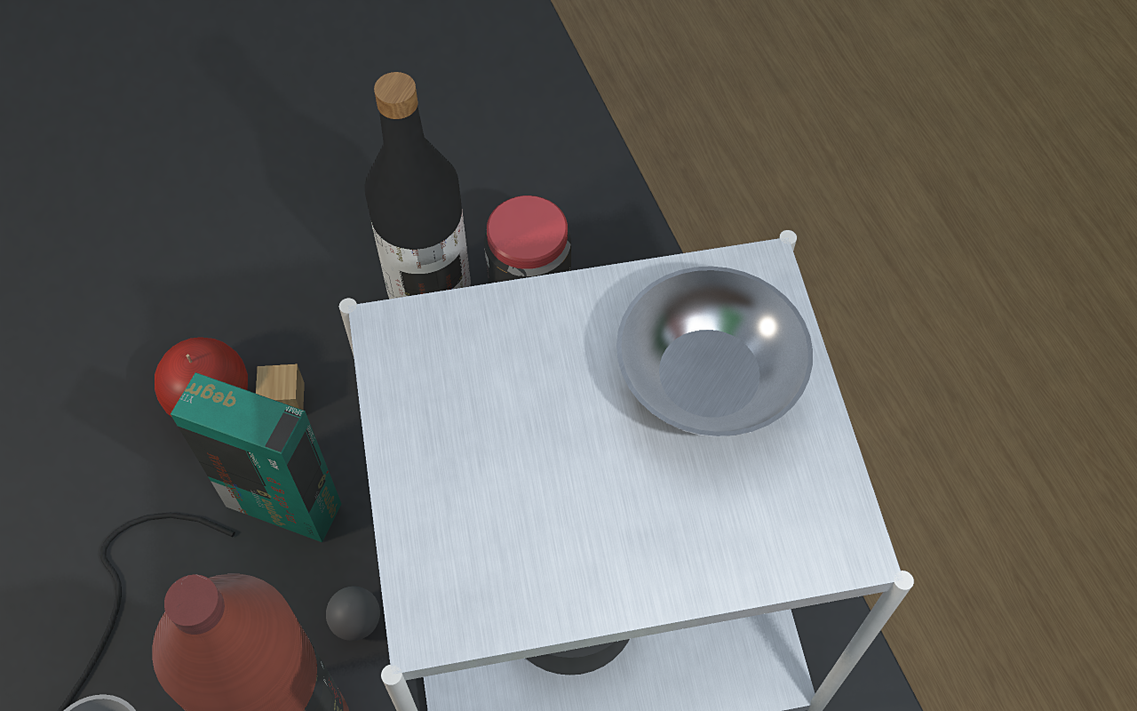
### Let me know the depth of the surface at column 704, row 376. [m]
roughly 0.784 m

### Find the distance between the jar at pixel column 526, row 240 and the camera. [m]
roughly 1.074 m

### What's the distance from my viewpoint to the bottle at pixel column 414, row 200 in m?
roughly 0.973 m

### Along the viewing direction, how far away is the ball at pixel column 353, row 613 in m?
roughly 0.975 m

